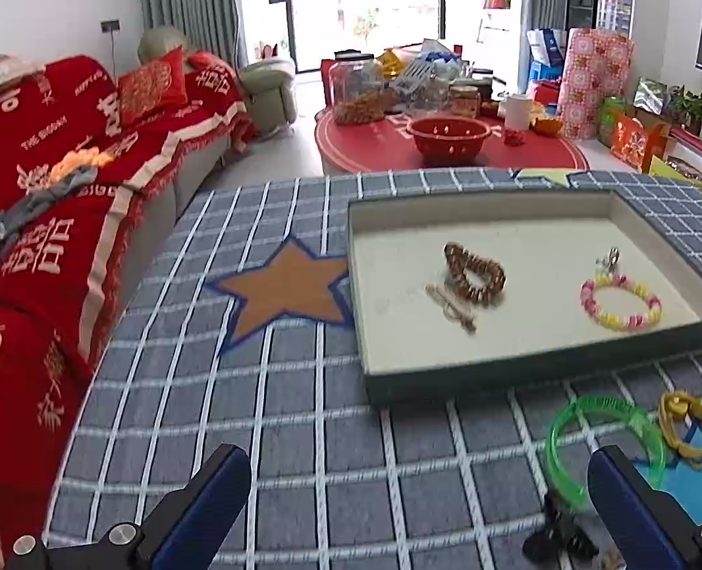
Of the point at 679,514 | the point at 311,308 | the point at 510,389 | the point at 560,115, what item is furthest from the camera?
the point at 560,115

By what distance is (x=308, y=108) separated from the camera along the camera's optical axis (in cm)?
317.6

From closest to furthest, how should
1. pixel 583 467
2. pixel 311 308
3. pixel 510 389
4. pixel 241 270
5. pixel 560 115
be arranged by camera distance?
1. pixel 583 467
2. pixel 510 389
3. pixel 311 308
4. pixel 241 270
5. pixel 560 115

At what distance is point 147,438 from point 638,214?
18.43 inches

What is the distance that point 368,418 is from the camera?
0.229m

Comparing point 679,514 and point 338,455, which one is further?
point 338,455

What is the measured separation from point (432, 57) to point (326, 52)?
345.6cm

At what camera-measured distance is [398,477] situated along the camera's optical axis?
0.643 feet

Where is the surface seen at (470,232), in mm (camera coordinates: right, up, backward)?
(111, 51, -370)

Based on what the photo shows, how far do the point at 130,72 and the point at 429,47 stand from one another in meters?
1.587

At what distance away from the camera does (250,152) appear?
2.383 meters

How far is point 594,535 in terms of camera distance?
14.7 cm

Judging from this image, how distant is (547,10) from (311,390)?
3.592m

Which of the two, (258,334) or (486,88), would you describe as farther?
(486,88)

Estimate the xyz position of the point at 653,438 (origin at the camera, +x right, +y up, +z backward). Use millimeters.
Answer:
(172, -86, -173)

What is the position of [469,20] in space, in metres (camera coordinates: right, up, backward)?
(1.194, 3.105, -3.842)

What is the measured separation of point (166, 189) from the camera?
1.273 metres

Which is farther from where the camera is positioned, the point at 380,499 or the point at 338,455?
the point at 338,455

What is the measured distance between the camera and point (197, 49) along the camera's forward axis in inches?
96.16

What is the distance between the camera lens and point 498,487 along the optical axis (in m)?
0.181

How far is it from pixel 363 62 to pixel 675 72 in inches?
86.01

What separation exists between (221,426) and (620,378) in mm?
262

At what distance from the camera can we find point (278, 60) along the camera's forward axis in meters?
2.730
